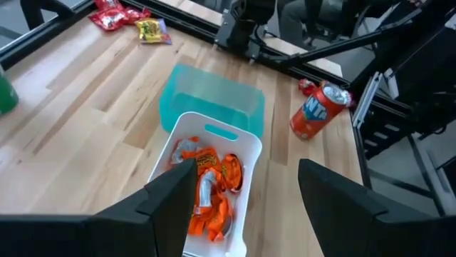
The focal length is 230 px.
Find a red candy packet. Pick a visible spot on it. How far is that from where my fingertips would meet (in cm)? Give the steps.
Where the fingertips would meet: at (250, 171), depth ≈ 11.0 cm
Red candy packet: at (110, 18), depth ≈ 55.0 cm
Forward = object depth − fingertip depth = 55.0 − 11.0 = 44.0 cm
Right of the fingertips ≈ -29.7 cm
Down from the fingertips ≈ -28.7 cm
Total distance = √(forward² + right² + down²) = √(44.0² + (-29.7)² + (-28.7)²) = 60.3 cm
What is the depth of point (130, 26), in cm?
57.5
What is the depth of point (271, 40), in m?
0.741
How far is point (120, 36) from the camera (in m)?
0.541
